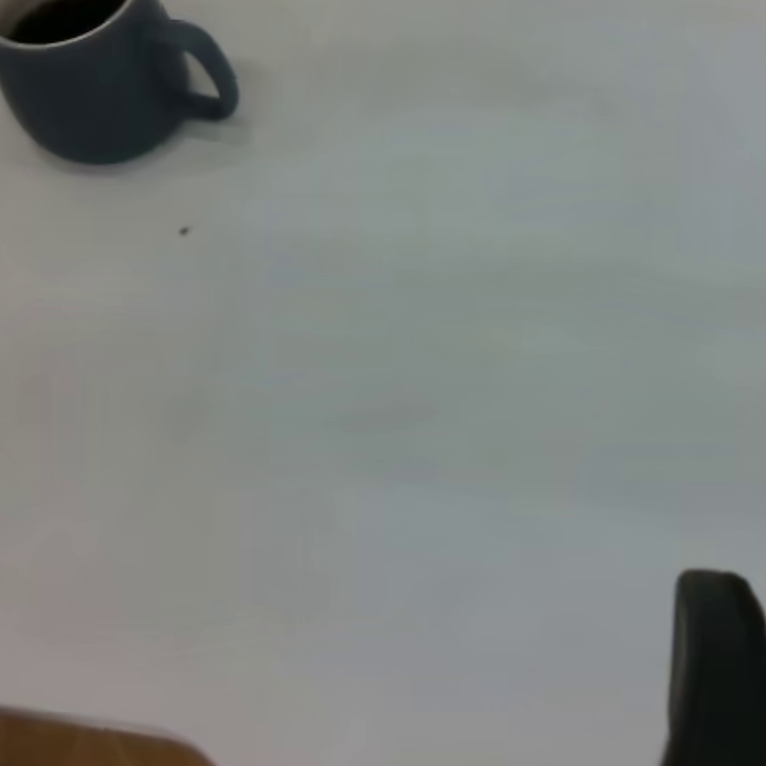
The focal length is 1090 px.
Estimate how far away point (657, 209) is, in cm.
56.9
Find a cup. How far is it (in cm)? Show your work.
Location: (87, 89)
Edge pixels: (0, 88), (168, 15)
Apparent span = √((168 - 0)² + (88 - 15)²) = 183 px
Physical span ≈ 9.0 cm
Distance from the camera = focal length × physical span / apparent span = 1090 × 9.0 / 183 = 53.6 cm
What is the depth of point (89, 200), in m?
0.571
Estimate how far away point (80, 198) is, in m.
0.572
